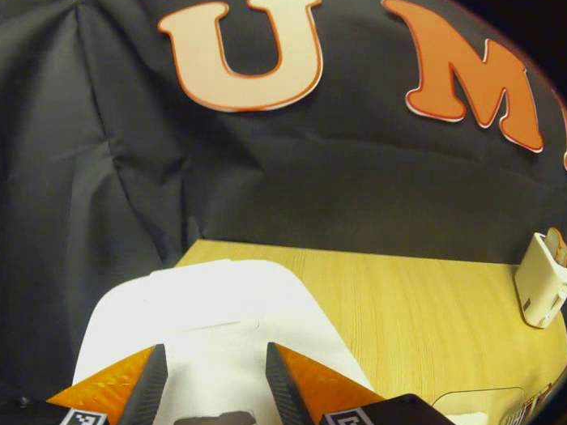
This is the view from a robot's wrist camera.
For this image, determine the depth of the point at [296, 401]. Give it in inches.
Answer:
Close to 3.2 in.
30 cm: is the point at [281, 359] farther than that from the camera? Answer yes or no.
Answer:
No.
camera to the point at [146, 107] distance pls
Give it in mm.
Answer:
The point at [146, 107] sits about 410 mm away.
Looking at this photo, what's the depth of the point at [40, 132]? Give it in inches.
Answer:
12.4 in from the camera.
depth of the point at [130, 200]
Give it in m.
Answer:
Depth: 0.488 m.
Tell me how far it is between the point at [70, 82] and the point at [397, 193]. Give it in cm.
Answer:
Close to 67.9 cm.
